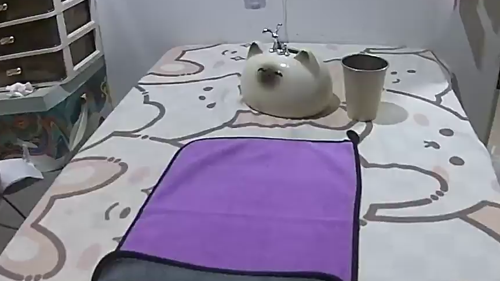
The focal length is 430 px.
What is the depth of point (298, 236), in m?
0.53
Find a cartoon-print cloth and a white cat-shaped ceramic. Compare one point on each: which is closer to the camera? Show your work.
Cartoon-print cloth: pixel (435, 218), depth ≈ 55.4 cm
White cat-shaped ceramic: pixel (287, 85), depth ≈ 73.5 cm
Depths: 55.4 < 73.5
Answer: cartoon-print cloth
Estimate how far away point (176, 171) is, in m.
0.64
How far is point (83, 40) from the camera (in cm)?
103.4
